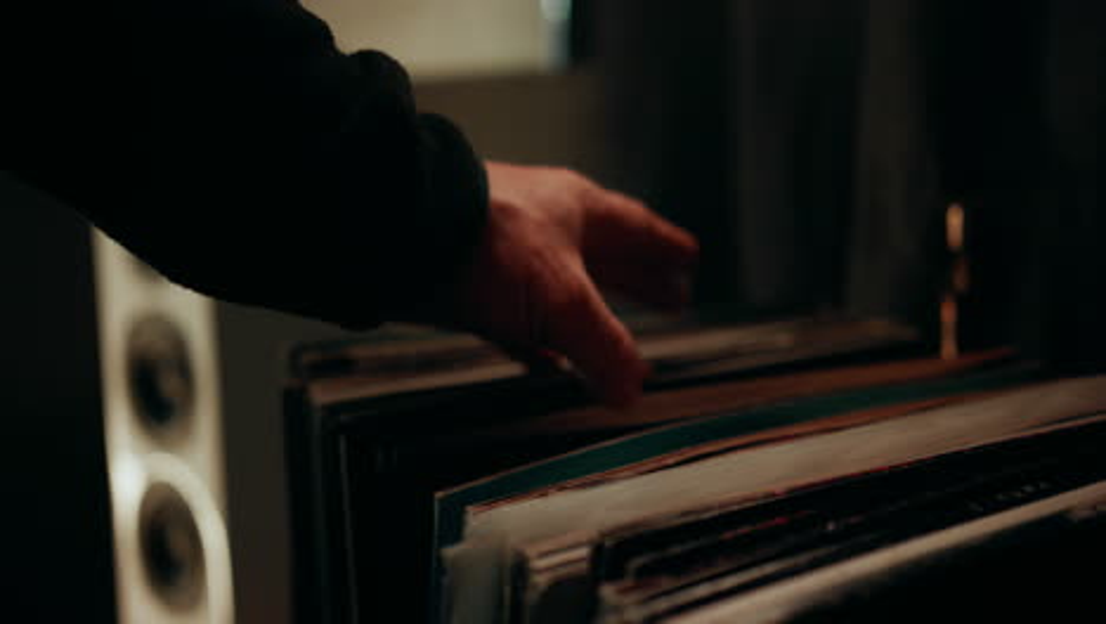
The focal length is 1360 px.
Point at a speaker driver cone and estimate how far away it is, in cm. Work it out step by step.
Pixel: (171, 547)
Edge pixels: (157, 485), (185, 608)
Size in pixels = √((185 − 157)² + (608 − 485)²) = 126 px
Actual size ≈ 15.5 cm
Depth = focal length × actual size / size in pixels = 1360 × 15.5 / 126 = 167.3 cm
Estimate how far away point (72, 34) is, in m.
0.837
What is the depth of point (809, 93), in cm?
130.7
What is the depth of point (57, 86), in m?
0.837
